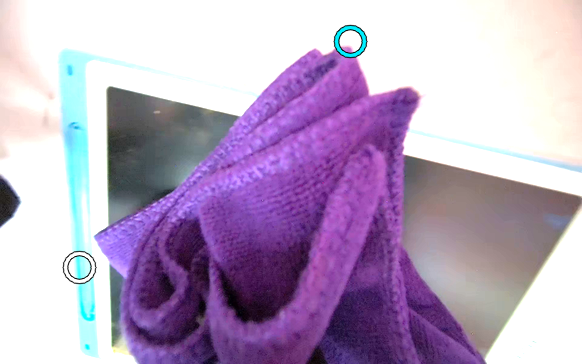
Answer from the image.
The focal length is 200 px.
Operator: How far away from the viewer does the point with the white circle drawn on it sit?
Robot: 13.2 centimetres
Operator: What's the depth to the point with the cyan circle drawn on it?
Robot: 9.2 centimetres
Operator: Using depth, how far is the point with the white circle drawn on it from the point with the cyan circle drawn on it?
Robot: 20.2 centimetres
